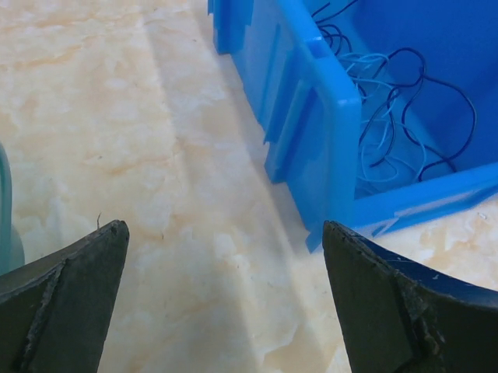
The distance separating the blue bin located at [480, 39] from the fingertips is 8 inches.
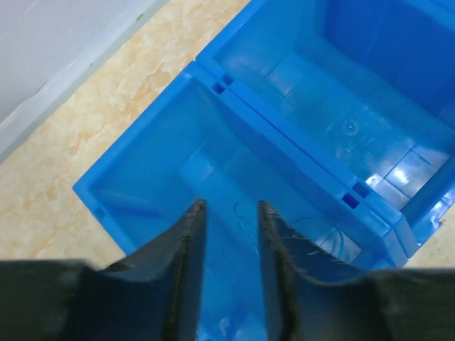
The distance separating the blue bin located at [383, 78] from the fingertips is 11 inches.
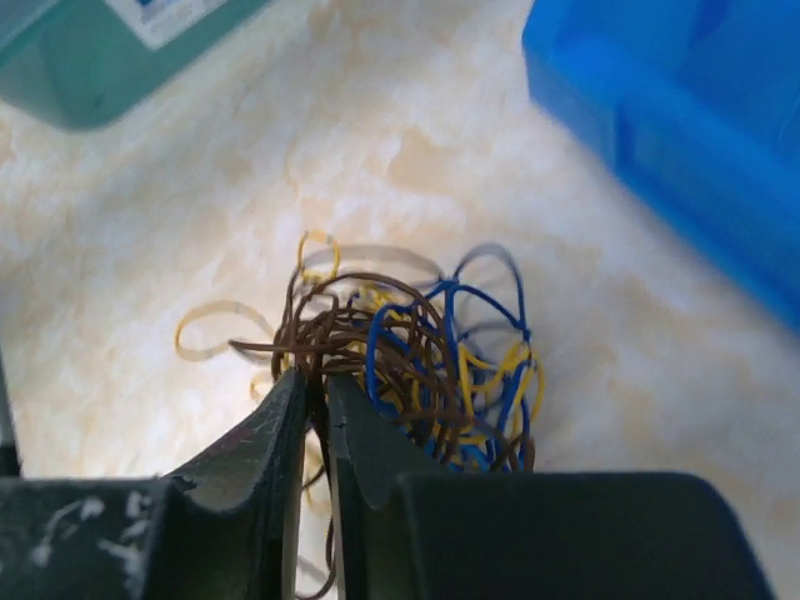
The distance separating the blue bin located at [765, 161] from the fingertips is 5 inches.
